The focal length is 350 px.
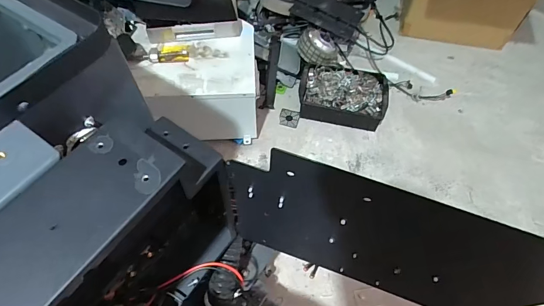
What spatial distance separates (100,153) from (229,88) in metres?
0.58

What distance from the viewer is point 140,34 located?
944 millimetres

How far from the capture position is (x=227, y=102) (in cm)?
84.6

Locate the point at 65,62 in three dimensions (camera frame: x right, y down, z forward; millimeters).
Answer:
(-192, -84, 324)

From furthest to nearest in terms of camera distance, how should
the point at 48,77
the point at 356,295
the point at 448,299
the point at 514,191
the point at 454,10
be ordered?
the point at 454,10, the point at 514,191, the point at 356,295, the point at 448,299, the point at 48,77

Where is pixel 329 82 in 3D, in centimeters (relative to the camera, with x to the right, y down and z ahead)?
(16.6, -20.4, 100.7)

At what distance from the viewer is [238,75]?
0.84 m

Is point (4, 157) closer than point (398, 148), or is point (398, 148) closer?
point (4, 157)

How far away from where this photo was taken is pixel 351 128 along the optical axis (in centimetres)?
99.5

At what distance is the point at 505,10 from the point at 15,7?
1159 mm

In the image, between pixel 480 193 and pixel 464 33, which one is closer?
pixel 480 193

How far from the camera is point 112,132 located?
288 millimetres

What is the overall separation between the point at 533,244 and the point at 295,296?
22.17 inches

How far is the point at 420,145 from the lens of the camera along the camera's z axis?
3.145ft

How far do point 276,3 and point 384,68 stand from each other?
0.40 meters

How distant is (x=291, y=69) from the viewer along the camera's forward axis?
1075 mm

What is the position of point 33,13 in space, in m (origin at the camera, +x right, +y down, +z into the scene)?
(-0.259, -0.152, 0.380)

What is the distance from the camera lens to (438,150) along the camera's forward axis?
0.94 meters

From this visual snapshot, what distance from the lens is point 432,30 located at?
1117 millimetres

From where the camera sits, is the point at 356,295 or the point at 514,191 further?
the point at 514,191

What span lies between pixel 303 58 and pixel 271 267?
61.4cm

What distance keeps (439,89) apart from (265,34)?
557mm

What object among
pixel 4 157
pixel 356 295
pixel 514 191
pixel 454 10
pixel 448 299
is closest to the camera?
pixel 4 157
